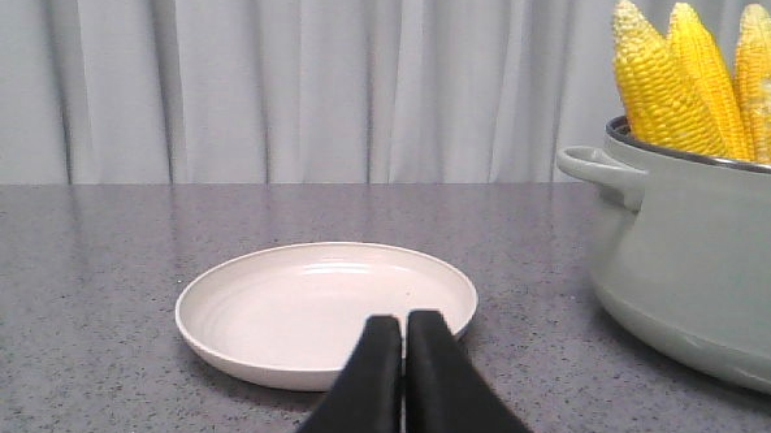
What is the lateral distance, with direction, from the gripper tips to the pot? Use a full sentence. Measured sideways from the fingers, the position of the pot is 167 mm to the right.
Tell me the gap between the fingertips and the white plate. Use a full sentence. Measured from the fingertips, the white plate is 331 mm away.
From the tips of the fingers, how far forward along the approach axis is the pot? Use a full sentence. Along the tool axis, the pot sits beyond the tool tip by 203 mm.
